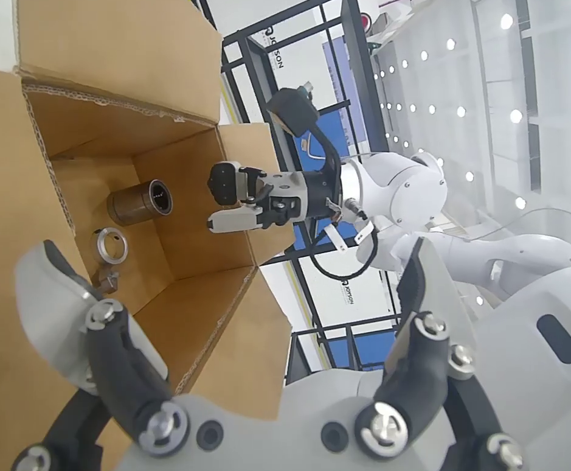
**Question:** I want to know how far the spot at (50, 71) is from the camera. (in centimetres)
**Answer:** About 15.8 cm from the camera.

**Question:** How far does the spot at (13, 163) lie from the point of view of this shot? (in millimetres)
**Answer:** 134 mm.

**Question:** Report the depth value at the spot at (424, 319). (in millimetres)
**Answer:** Roughly 84 mm from the viewpoint.

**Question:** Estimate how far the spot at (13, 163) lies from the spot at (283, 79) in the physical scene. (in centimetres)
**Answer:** About 311.3 cm, straight-line.

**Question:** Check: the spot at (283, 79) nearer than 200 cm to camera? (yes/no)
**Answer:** no

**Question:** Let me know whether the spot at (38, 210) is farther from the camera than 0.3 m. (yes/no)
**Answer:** no

